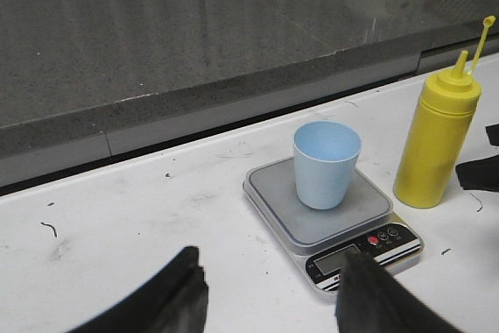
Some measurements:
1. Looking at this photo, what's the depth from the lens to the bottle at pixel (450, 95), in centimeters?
Depth: 45.9 cm.
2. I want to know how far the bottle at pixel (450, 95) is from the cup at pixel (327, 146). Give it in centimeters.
Looks like 14.3 cm.
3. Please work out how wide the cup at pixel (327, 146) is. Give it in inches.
2.6 in
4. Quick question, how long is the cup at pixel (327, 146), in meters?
It's about 0.101 m long.
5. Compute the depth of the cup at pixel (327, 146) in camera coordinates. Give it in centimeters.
That's 50.7 cm.
